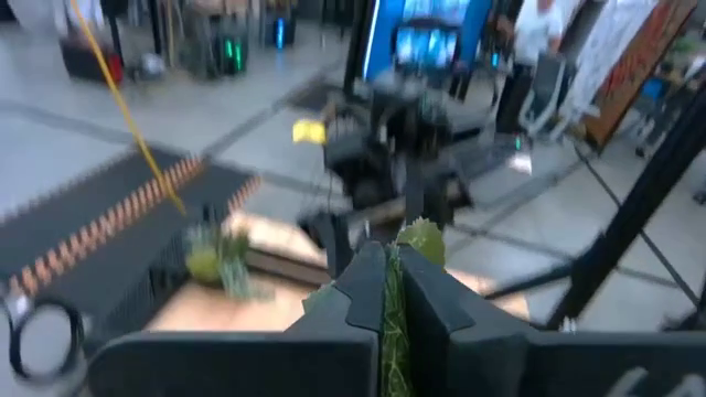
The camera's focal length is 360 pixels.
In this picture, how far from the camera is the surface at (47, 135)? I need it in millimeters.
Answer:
2625 millimeters
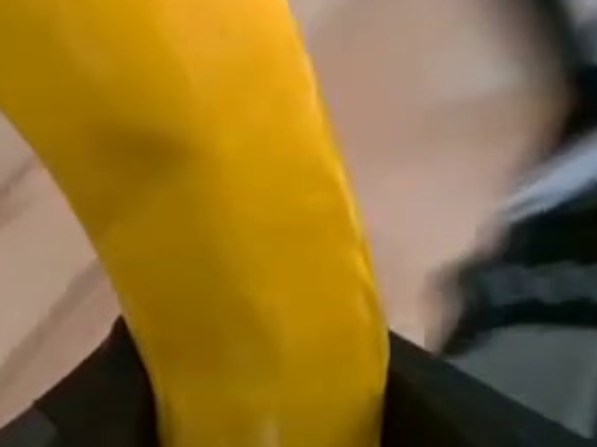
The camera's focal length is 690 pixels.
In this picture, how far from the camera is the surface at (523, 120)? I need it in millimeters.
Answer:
494 millimeters
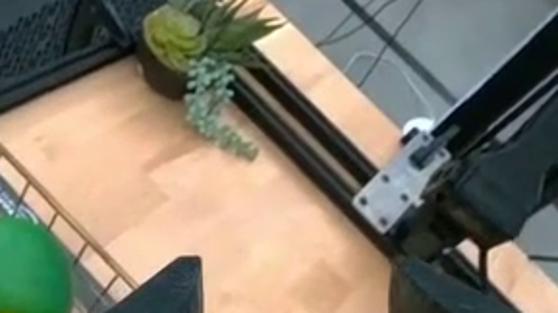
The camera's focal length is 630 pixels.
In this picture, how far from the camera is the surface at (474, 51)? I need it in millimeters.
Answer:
2826 millimeters
